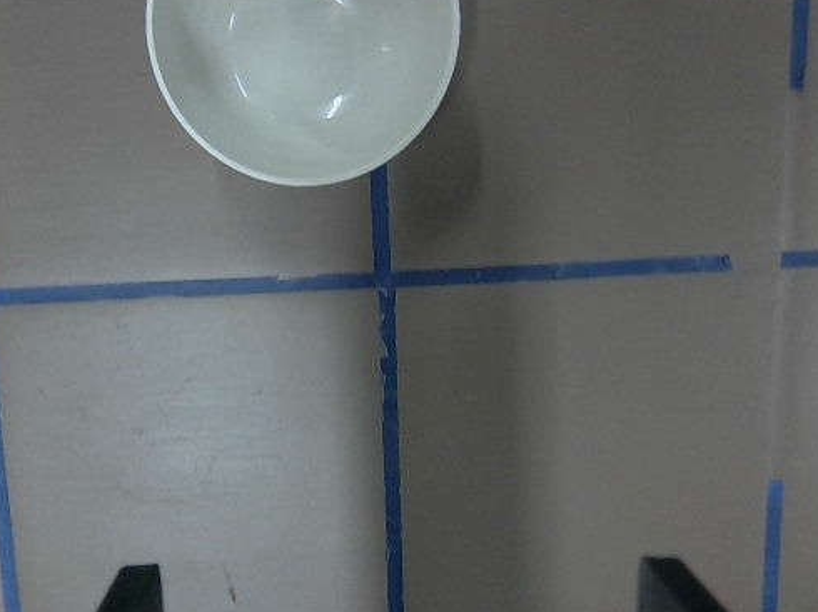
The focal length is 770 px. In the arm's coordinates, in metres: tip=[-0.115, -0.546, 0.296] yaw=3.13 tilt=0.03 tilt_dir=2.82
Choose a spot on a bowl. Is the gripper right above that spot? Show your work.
Bowl: pixel (302, 14)
Spot straight below the gripper: (346, 334)
Gap right in the picture ≈ -0.021 m
Gap up in the picture ≈ 0.183 m
Picture right, in the arm's axes = (cos(yaw), sin(yaw)) = (cos(3.13), sin(3.13)) = (-1.000, 0.012)
Picture up, in the arm's axes = (-sin(yaw), cos(yaw)) = (-0.012, -1.000)
Move = gap right × picture right + gap up × picture up = -0.021 × (-1.000, 0.012) + 0.183 × (-0.012, -1.000) = (0.019, -0.183) m
Goal = tip + move = (-0.115, -0.546) + (0.019, -0.183) = (-0.096, -0.729) m
Length of the move = √(0.019² + (-0.183)²) = 0.184 m
Lined up (within 0.02 m)? 0.184 ≥ 0.02, so no
